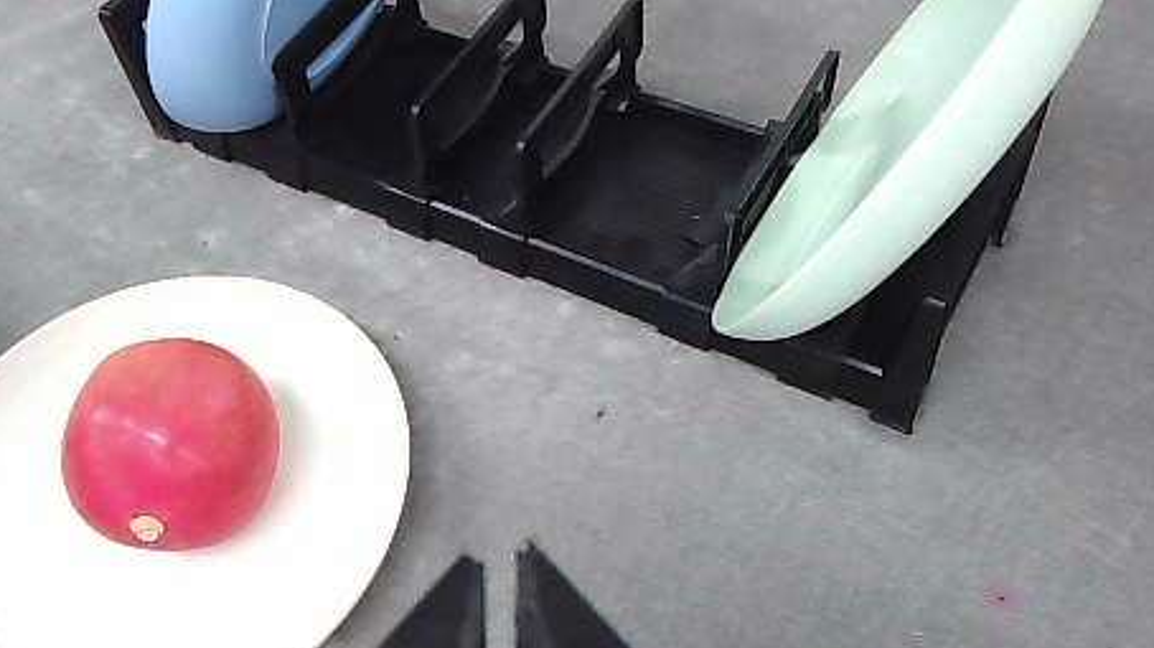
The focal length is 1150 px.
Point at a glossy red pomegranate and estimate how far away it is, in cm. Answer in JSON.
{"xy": [174, 423], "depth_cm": 41.2}
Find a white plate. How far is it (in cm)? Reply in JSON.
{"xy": [49, 628], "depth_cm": 43.2}
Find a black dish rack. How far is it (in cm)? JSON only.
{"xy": [590, 184], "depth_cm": 54.1}
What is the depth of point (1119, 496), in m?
0.422
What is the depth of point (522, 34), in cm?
56.2
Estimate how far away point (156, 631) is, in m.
0.429
